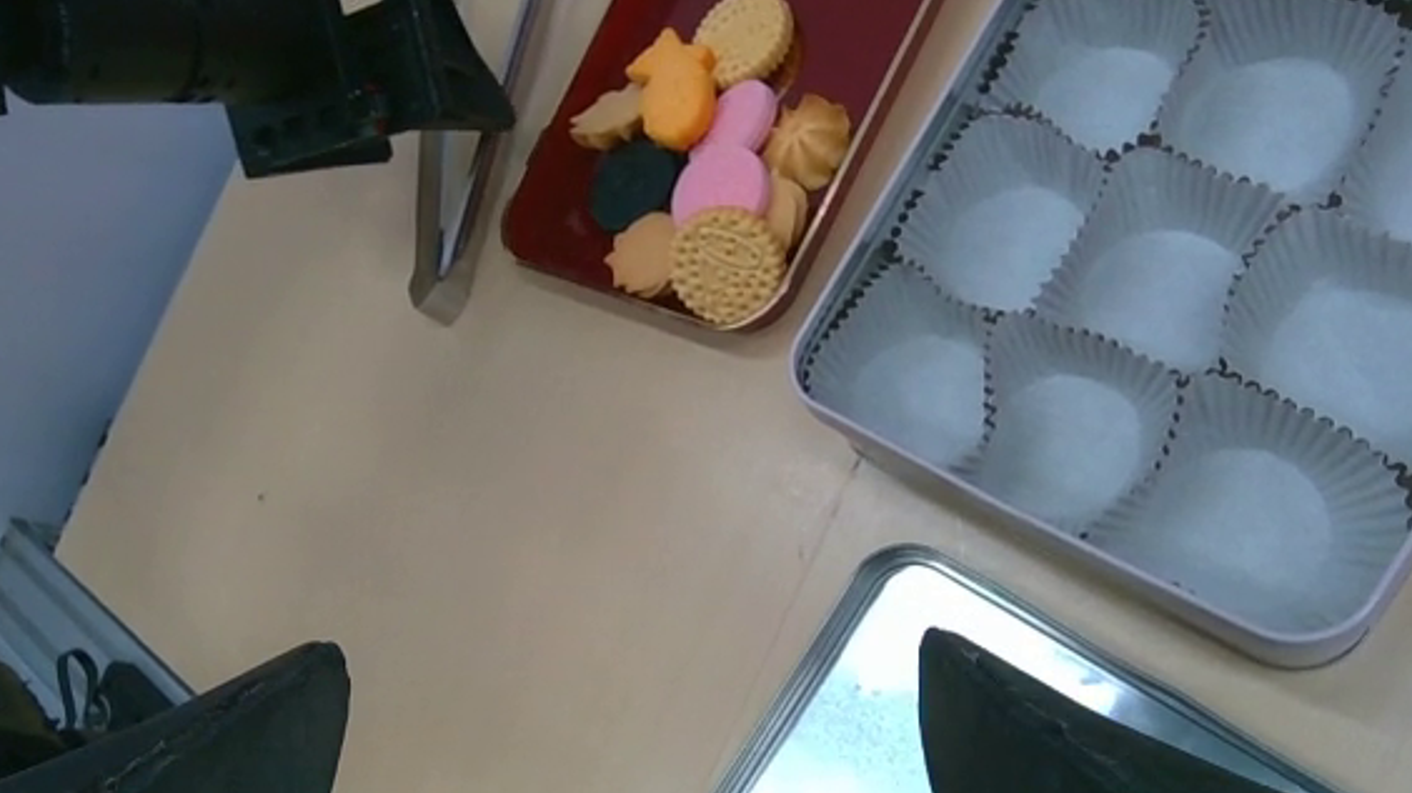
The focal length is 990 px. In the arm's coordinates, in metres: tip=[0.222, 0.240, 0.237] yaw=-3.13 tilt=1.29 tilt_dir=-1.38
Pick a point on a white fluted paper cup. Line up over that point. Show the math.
White fluted paper cup: pixel (1345, 313)
Going straight down, the gripper lands at: (993, 788)
Offset right in the picture ≈ 0.124 m
Offset up in the picture ≈ 0.128 m
Picture right, in the arm's axes = (cos(yaw), sin(yaw)) = (cos(-3.13), sin(-3.13)) = (-1.000, -0.012)
Picture up, in the arm's axes = (-sin(yaw), cos(yaw)) = (0.012, -1.000)
Move = offset right × picture right + offset up × picture up = 0.124 × (-1.000, -0.012) + 0.128 × (0.012, -1.000) = (-0.122, -0.129) m
New position = tip + move = (0.222, 0.240) + (-0.122, -0.129) = (0.100, 0.111) m
Length of the move = √((-0.122)² + (-0.129)²) = 0.178 m
Lined up before moving (within 0.02 m)? 0.178 ≥ 0.02, so no
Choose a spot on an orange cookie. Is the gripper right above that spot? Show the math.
Orange cookie: pixel (672, 73)
Going straight down, the gripper lands at: (993, 788)
Offset right in the picture ≈ -0.086 m
Offset up in the picture ≈ 0.303 m
Picture right, in the arm's axes = (cos(yaw), sin(yaw)) = (cos(-3.13), sin(-3.13)) = (-1.000, -0.012)
Picture up, in the arm's axes = (-sin(yaw), cos(yaw)) = (0.012, -1.000)
Move = offset right × picture right + offset up × picture up = -0.086 × (-1.000, -0.012) + 0.303 × (0.012, -1.000) = (0.090, -0.302) m
New position = tip + move = (0.222, 0.240) + (0.090, -0.302) = (0.312, -0.062) m
Length of the move = √(0.090² + (-0.302)²) = 0.315 m
Lined up (within 0.02 m)? 0.315 ≥ 0.02, so no
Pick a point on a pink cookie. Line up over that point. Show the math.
Pink cookie: pixel (727, 176)
Going straight down, the gripper lands at: (993, 788)
Offset right in the picture ≈ -0.064 m
Offset up in the picture ≈ 0.242 m
Picture right, in the arm's axes = (cos(yaw), sin(yaw)) = (cos(-3.13), sin(-3.13)) = (-1.000, -0.012)
Picture up, in the arm's axes = (-sin(yaw), cos(yaw)) = (0.012, -1.000)
Move = offset right × picture right + offset up × picture up = -0.064 × (-1.000, -0.012) + 0.242 × (0.012, -1.000) = (0.067, -0.241) m
New position = tip + move = (0.222, 0.240) + (0.067, -0.241) = (0.289, -0.001) m
Length of the move = √(0.067² + (-0.241)²) = 0.250 m
Lined up before moving (within 0.02 m)? 0.250 ≥ 0.02, so no
